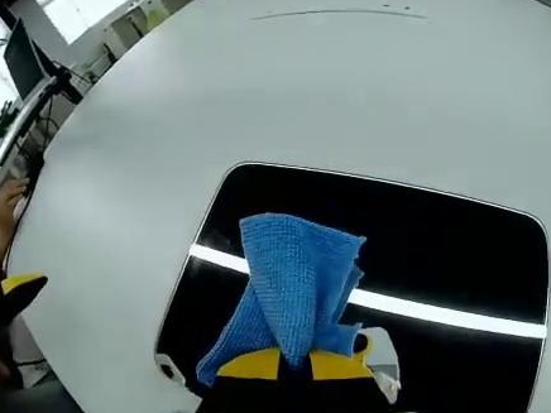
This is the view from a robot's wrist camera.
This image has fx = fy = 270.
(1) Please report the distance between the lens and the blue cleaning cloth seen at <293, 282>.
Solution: 10.7 cm
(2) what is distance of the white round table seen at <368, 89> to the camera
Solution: 21.5 cm
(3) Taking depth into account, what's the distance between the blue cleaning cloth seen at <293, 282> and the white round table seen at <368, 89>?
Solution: 19.2 cm
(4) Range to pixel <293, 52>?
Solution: 28.2 cm
